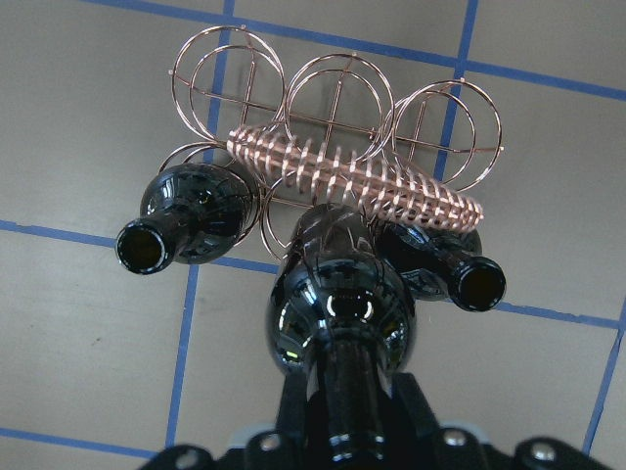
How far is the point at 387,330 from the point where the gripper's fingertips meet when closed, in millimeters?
36

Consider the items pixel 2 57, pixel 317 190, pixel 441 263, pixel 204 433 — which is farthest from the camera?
pixel 204 433

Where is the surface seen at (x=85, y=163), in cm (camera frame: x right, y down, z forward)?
(-24.0, -7.1, 46.4)

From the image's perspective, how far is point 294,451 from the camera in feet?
0.347

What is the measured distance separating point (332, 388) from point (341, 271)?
0.200 feet

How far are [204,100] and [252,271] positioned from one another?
18.3 cm

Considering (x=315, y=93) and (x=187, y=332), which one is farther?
(x=187, y=332)

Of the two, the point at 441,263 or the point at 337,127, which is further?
the point at 337,127

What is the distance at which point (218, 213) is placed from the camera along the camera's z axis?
0.297m

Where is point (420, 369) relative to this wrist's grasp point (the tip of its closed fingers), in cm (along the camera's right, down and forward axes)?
(10.2, 9.3, 34.4)

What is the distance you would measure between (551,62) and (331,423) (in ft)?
1.507

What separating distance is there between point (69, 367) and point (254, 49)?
0.396 m

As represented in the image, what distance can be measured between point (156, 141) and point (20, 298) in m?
0.228

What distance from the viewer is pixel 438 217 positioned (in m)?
0.163

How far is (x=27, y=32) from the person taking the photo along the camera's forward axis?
1.453ft

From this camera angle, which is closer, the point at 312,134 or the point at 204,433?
the point at 312,134

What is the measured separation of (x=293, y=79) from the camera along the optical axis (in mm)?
450

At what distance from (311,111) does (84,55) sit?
0.232 meters

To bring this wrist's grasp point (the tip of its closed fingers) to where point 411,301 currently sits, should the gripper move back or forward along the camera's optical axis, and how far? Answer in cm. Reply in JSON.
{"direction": "forward", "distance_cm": 4.8}

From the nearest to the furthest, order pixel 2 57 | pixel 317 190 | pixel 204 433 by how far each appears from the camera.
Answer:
pixel 317 190 → pixel 2 57 → pixel 204 433

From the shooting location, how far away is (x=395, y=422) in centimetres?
12.4

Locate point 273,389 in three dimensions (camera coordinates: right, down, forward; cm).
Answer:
(-5.1, 17.6, 50.6)

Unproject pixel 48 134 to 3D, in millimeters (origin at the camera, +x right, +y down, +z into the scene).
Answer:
(-276, -99, 459)

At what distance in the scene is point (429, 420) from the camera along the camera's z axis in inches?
4.68

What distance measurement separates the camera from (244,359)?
19.67 inches

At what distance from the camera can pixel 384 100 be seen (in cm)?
45.6

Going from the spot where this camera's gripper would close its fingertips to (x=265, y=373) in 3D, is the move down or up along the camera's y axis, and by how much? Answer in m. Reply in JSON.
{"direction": "down", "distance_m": 0.097}
